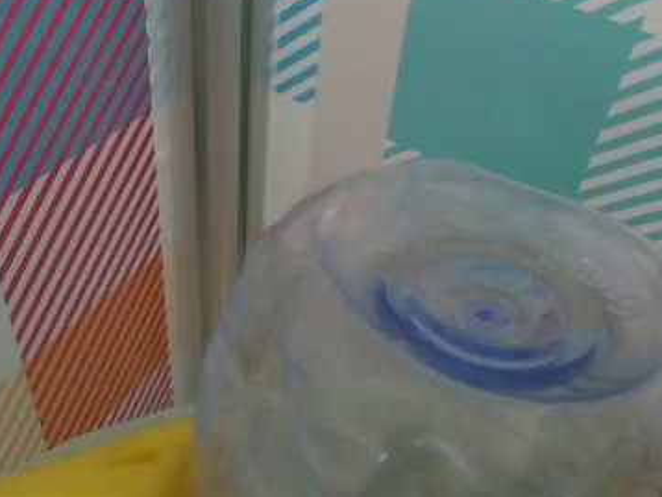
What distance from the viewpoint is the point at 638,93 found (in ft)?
0.824

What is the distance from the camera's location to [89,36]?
0.276 metres

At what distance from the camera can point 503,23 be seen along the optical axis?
26.4 cm

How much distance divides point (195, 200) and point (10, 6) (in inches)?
5.73

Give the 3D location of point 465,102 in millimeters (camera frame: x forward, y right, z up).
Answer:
(293, 55, 60)

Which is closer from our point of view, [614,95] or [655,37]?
[655,37]

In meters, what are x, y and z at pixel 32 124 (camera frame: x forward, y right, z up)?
(0.274, -0.108, 0.045)

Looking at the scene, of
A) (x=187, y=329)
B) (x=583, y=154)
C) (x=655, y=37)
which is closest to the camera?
(x=655, y=37)

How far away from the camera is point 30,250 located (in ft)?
0.999

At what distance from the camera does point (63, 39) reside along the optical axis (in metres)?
0.267

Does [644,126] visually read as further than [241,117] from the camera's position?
No

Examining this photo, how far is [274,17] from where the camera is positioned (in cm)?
31.7

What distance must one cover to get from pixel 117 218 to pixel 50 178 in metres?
0.052

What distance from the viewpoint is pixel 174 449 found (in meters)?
0.084

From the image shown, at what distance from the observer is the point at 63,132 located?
289mm

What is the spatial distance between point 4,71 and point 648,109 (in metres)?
0.226

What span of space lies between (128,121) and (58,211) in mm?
47

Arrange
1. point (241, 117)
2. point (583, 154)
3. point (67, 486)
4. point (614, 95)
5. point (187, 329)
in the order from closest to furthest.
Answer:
point (67, 486), point (614, 95), point (583, 154), point (241, 117), point (187, 329)

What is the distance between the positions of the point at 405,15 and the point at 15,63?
0.143 meters

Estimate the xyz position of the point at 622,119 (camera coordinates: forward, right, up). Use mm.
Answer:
(261, 110, 48)

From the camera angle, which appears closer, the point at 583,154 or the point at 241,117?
the point at 583,154

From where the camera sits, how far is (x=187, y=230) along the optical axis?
0.385 metres

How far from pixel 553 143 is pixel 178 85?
0.165m
